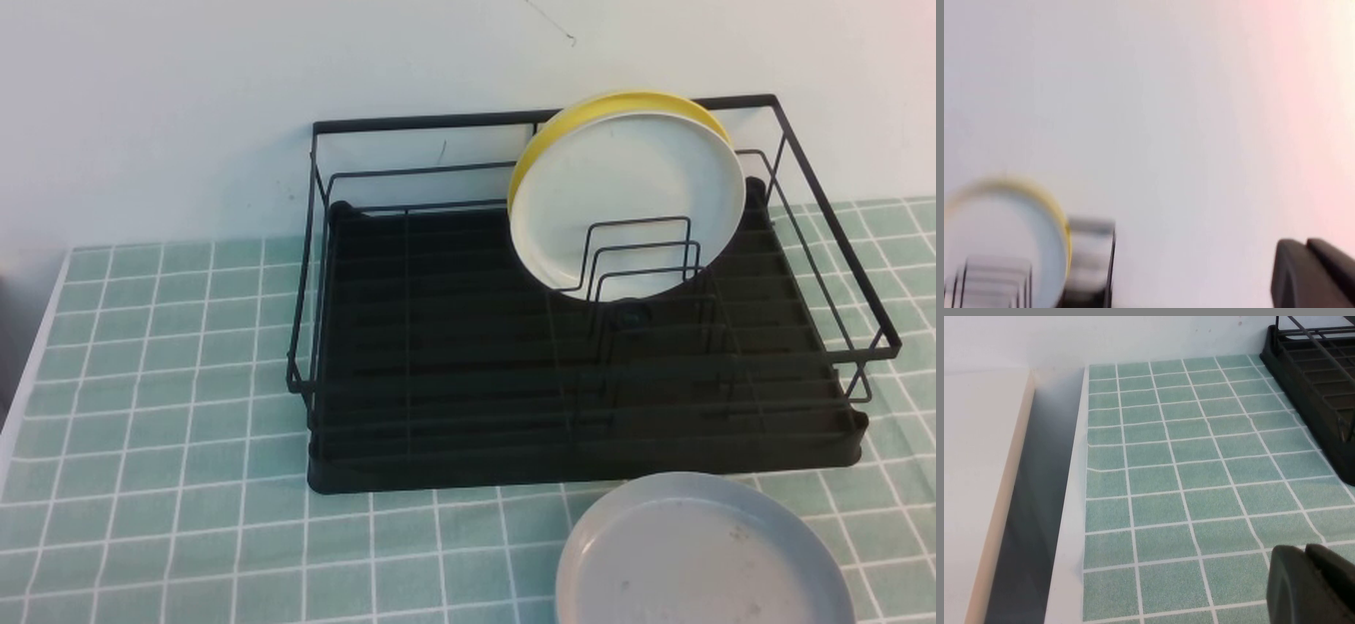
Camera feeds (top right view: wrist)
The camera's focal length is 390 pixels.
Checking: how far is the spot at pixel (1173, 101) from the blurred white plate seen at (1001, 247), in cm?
About 33.2 centimetres.
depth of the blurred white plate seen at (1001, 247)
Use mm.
About 531 millimetres.
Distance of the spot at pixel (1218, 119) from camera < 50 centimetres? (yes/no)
No.
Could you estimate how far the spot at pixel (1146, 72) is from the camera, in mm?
About 620 millimetres.
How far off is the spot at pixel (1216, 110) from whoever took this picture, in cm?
About 61.7 centimetres.
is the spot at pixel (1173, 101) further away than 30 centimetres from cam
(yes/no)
Yes.
